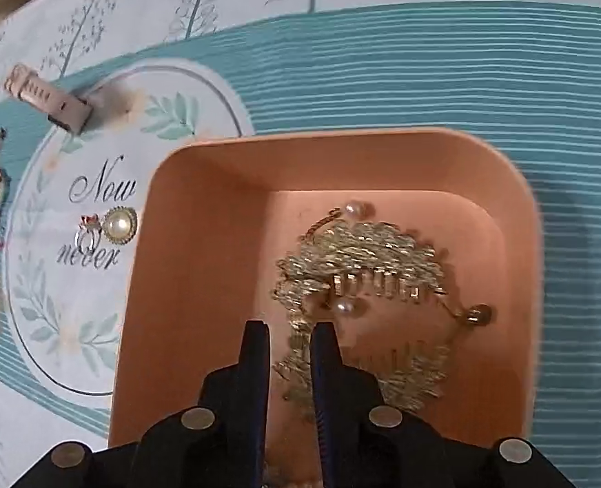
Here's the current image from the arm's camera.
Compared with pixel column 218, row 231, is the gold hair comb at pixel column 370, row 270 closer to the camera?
Yep
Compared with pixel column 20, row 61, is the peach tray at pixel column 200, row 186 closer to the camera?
Yep
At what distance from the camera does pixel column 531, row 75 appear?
Pixel column 531, row 75 sits about 0.152 meters away.
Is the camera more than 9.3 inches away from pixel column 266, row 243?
Nope
